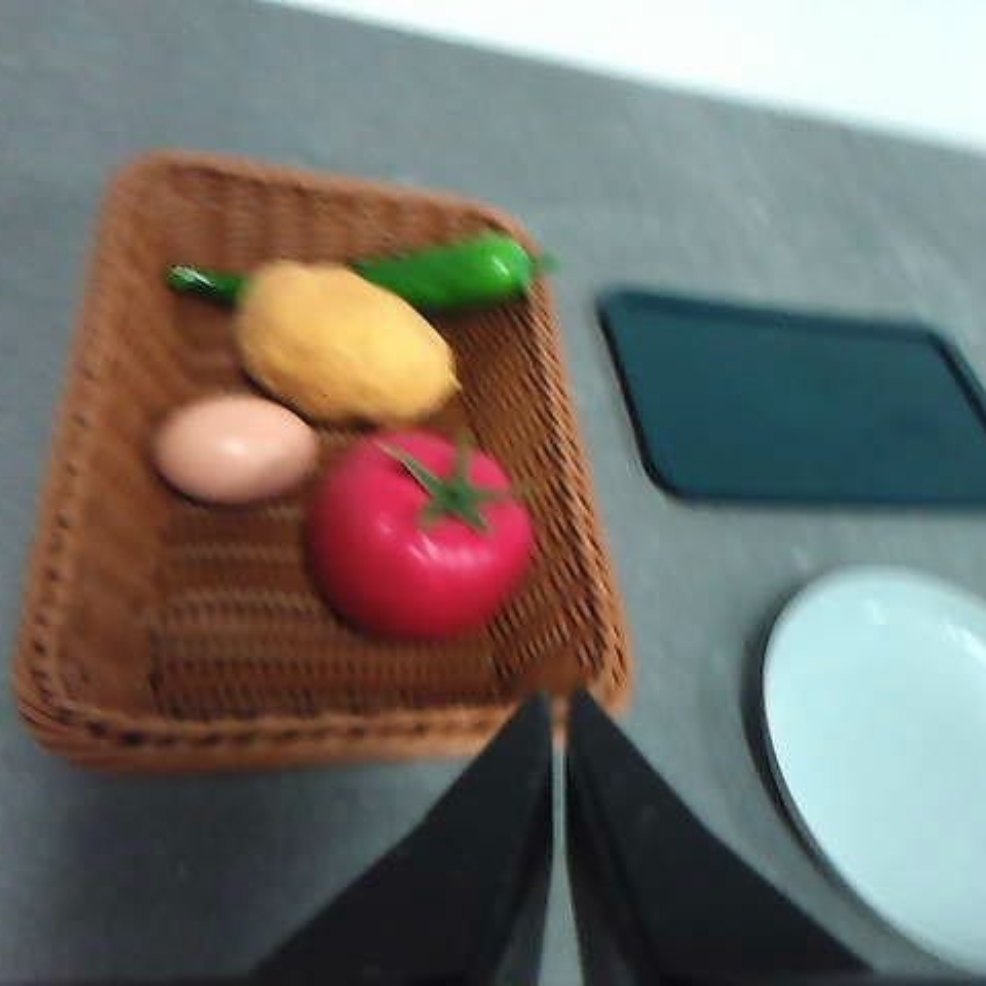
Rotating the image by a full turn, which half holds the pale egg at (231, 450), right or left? Left.
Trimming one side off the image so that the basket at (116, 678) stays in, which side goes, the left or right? Right.
